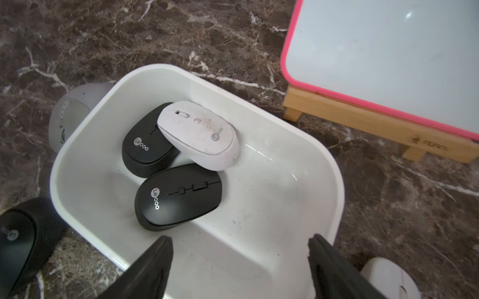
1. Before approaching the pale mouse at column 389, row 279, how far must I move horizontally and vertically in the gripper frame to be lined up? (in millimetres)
It's 146 millimetres right and 89 millimetres down in the gripper's frame.
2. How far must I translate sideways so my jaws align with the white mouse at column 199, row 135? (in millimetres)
Estimate: 43 millimetres left.
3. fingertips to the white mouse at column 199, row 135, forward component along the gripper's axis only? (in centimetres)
10.6 centimetres or so.
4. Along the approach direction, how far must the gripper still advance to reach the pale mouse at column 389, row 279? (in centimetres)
3.1 centimetres from the fingertips.
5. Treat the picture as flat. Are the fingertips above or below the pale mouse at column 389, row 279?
The fingertips appear above the pale mouse at column 389, row 279 in the picture.
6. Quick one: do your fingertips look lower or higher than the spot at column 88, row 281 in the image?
The fingertips are higher in the image.
